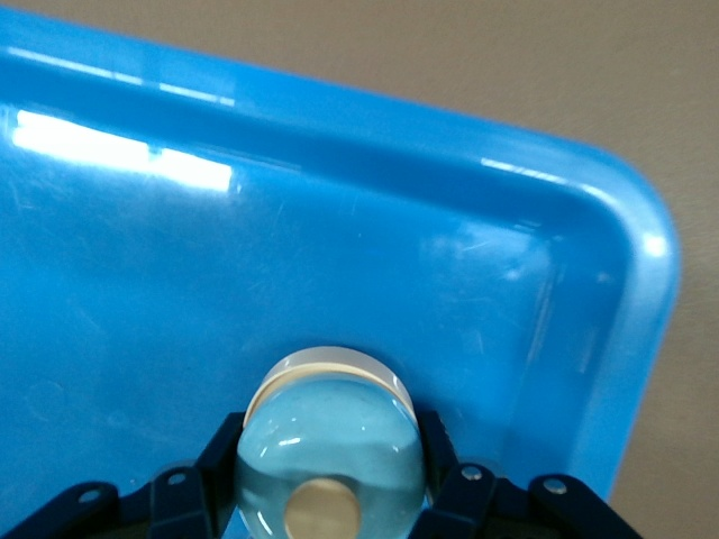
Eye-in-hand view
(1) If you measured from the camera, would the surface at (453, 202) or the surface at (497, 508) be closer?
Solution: surface at (497, 508)
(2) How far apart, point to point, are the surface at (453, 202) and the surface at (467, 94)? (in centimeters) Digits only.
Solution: 3.8
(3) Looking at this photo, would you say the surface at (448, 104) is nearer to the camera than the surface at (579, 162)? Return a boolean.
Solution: false
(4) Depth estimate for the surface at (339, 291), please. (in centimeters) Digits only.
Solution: 15.5
